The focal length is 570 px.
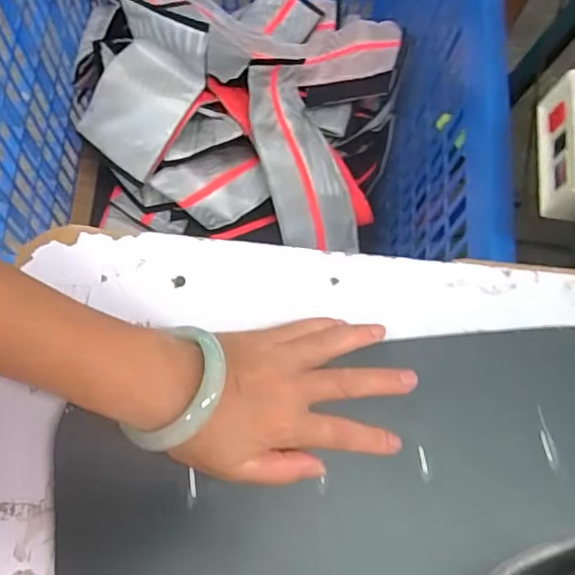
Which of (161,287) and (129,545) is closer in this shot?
(129,545)

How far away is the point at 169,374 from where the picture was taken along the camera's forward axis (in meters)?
0.309

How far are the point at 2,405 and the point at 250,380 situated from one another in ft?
0.530

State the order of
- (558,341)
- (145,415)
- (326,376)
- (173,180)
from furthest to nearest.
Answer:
(173,180) → (558,341) → (326,376) → (145,415)

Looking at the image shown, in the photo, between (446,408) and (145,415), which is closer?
(145,415)

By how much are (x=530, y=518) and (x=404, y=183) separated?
2.334ft

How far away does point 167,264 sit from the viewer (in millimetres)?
385

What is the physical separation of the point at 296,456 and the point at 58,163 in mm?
769

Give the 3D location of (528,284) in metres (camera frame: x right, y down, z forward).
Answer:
(0.166, -0.001, 0.401)

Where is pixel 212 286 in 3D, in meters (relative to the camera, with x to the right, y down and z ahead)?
(-0.051, 0.000, 0.384)

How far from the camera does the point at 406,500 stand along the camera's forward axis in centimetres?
34.2

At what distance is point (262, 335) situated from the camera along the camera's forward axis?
34.8 centimetres

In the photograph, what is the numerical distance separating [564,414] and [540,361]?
0.117 feet

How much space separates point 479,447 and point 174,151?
664 millimetres

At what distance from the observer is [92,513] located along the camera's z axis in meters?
0.327

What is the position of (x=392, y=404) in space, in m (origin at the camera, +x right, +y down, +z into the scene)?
(0.066, 0.073, 0.353)

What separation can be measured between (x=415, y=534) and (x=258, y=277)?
0.191 m

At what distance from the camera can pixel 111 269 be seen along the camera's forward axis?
0.381 metres

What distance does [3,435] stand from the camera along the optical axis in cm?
34.1

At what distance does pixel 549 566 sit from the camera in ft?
1.090

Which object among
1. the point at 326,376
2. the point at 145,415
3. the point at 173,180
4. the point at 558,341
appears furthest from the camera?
the point at 173,180

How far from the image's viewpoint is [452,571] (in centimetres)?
32.9
